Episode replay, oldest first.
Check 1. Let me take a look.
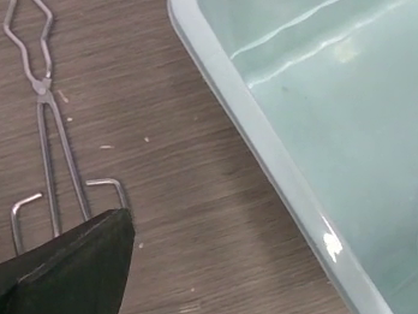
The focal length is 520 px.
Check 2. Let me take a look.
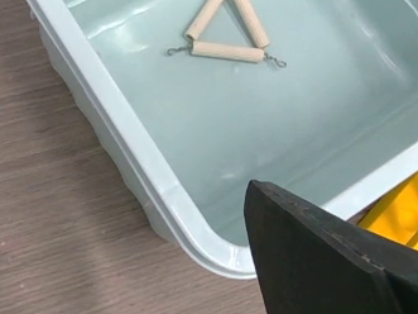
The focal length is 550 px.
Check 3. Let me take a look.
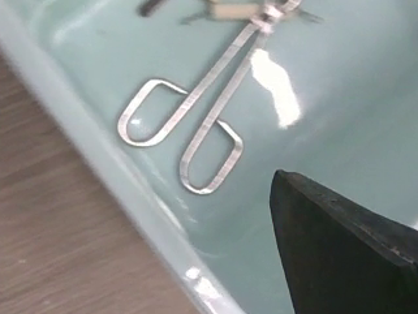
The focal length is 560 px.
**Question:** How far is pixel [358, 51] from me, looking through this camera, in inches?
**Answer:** 15.6

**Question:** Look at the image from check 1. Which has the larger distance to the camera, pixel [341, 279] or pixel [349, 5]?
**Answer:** pixel [349, 5]

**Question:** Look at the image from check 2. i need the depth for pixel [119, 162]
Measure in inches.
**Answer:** 14.1

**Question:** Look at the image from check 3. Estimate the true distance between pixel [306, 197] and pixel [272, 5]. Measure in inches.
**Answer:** 10.7

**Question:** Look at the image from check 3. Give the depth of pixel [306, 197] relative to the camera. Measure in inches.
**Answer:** 5.0

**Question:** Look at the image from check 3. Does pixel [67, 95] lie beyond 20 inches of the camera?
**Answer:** no

